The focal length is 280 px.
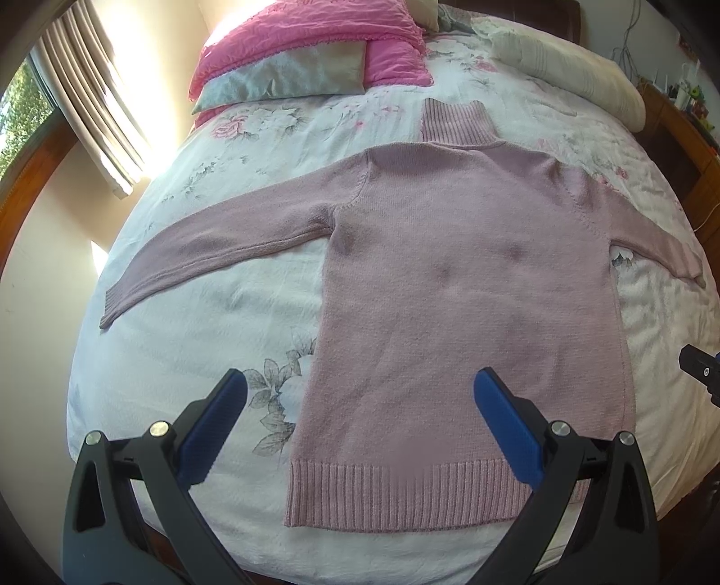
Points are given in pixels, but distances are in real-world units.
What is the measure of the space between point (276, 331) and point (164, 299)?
195 millimetres

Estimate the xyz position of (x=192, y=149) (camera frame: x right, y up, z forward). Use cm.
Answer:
(-39.1, 33.8, 48.8)

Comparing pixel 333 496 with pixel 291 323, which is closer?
pixel 333 496

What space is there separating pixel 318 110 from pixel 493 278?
517 millimetres

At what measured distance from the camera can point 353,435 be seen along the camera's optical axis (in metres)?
0.250

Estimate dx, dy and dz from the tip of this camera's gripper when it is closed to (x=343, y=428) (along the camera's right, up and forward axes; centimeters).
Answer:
(-1.8, -9.9, 12.4)

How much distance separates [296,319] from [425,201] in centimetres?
24.5

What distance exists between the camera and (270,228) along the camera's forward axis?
383 mm

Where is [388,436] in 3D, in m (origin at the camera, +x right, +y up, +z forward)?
(0.027, -0.141, 0.248)

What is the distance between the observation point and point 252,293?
0.337m

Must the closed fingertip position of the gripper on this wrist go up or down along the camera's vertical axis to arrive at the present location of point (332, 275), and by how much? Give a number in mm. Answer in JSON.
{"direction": "up", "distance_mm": 58}

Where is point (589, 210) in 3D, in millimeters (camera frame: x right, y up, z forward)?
(389, 143, 335)

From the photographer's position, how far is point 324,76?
0.510m

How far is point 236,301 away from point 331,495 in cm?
25.7

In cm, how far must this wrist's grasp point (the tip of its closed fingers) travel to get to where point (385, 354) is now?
16.2

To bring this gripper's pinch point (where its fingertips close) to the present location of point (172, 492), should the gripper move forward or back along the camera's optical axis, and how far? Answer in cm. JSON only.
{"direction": "back", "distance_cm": 8.9}

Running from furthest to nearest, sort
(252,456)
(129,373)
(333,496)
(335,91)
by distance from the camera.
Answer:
(335,91) > (129,373) > (252,456) > (333,496)

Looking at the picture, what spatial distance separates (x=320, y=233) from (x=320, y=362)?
184mm

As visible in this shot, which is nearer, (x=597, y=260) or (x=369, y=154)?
(x=597, y=260)

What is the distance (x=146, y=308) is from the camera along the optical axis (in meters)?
0.329

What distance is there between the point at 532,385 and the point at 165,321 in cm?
47.7

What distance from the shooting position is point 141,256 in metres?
0.363

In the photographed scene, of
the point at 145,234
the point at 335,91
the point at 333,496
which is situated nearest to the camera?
the point at 333,496

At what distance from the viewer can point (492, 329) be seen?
0.943 feet

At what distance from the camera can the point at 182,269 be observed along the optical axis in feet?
1.145

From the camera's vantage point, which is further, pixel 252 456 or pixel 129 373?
pixel 129 373

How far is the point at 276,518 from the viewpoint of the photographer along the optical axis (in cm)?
21.8
